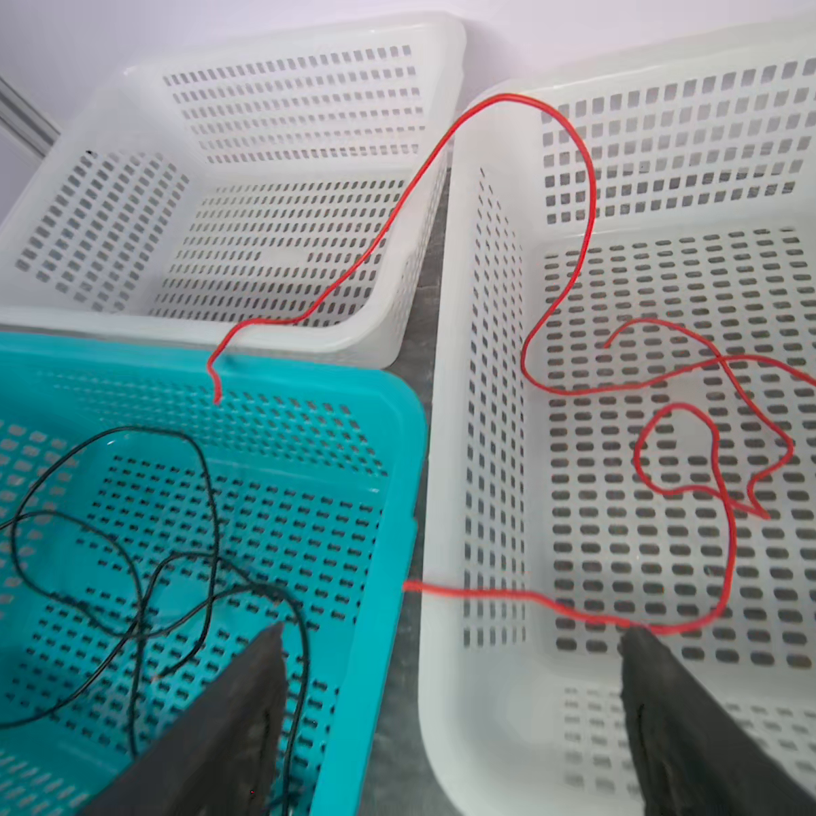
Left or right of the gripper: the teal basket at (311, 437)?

From the hand's current position, the teal basket at (311, 437) is to the left.

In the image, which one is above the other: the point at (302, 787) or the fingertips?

In the image, the fingertips are above the point at (302, 787).

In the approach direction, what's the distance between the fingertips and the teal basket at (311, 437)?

Along the tool axis, the teal basket at (311, 437) sits beyond the tool tip by 7.0 inches.

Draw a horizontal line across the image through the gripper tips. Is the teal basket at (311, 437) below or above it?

The teal basket at (311, 437) appears above the gripper tips in the image.

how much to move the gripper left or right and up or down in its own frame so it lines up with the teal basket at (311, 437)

The in-plane displacement from the gripper axis to the teal basket at (311, 437) amounts to 3.3 inches to the left and 2.4 inches down.

